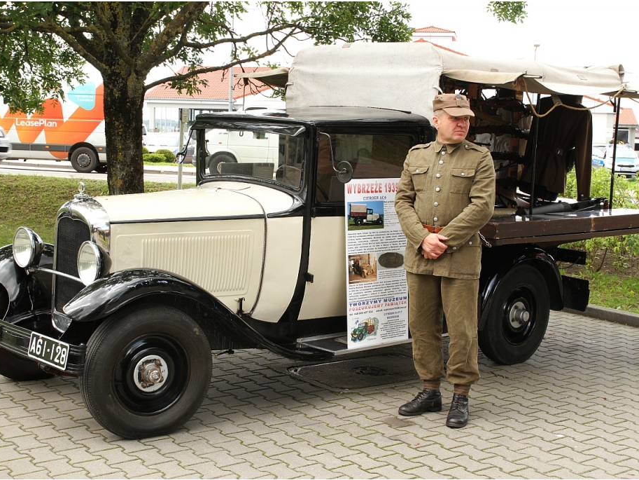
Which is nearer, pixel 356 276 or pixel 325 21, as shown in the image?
pixel 356 276

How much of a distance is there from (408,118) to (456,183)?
1.01m

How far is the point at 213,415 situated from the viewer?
4.71m

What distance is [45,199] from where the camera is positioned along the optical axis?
43.0 ft

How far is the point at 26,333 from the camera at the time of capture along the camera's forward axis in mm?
4270

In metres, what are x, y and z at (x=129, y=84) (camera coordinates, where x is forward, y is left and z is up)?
(8.40, 2.21, 1.81)

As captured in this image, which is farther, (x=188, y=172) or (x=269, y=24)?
(x=188, y=172)

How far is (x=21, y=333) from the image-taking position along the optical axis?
4.29 m

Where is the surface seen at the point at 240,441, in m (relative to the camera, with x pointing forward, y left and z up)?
(4.27, 0.47, -1.20)

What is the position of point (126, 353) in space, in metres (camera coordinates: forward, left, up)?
(4.19, 1.12, -0.66)

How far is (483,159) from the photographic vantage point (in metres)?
4.60

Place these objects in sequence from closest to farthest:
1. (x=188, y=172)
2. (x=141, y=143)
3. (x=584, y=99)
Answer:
(x=584, y=99) → (x=141, y=143) → (x=188, y=172)

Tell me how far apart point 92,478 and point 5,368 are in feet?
6.10

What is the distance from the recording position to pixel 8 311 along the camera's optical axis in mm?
5079

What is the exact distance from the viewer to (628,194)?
9.15 m

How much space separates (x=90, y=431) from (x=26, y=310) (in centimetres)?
123

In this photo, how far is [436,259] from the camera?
15.2ft

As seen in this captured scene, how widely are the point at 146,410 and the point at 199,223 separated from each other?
1209 mm

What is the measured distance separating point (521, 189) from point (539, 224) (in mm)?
1398

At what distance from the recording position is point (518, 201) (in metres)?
6.55

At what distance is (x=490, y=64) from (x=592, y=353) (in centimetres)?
282

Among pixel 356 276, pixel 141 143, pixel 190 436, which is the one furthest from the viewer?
pixel 141 143
